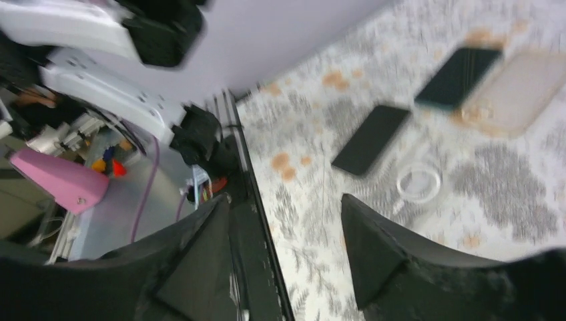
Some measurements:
The physical length of the dark phone @ (368, 142) comes to roughly 13.5 cm.
